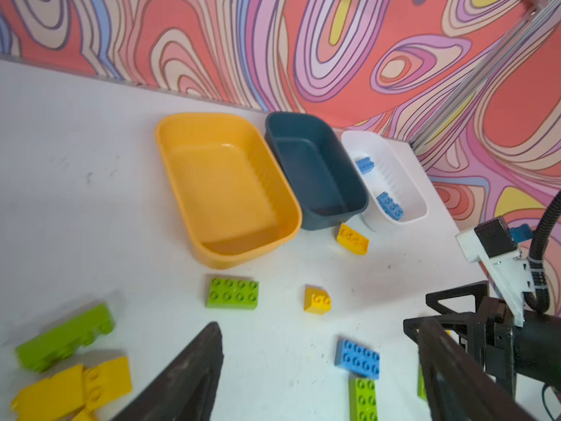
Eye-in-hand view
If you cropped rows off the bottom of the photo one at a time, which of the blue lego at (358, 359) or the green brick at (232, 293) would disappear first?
the blue lego
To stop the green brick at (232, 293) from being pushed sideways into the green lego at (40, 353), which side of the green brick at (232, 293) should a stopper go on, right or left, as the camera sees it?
left
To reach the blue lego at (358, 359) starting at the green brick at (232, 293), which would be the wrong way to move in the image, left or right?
left
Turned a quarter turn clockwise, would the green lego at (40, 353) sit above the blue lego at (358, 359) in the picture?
yes
